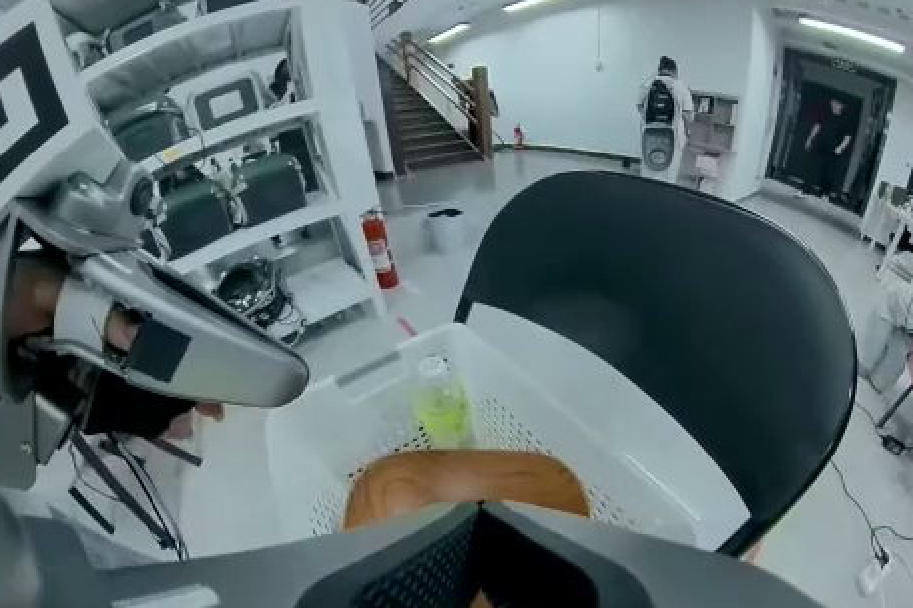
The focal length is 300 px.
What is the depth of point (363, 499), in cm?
27.8
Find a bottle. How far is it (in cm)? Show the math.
Pixel: (439, 405)
Endpoints: (413, 405), (466, 400)
Apparent span = √((466 − 413)² + (405 − 400)²) = 53 px
True span ≈ 5.9 cm
Distance from the camera = focal length × true span ÷ apparent span = 300 × 5.9 ÷ 53 = 33.4 cm
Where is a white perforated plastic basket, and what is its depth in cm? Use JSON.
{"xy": [347, 423], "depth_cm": 34.7}
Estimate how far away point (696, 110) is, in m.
2.312
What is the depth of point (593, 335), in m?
0.305
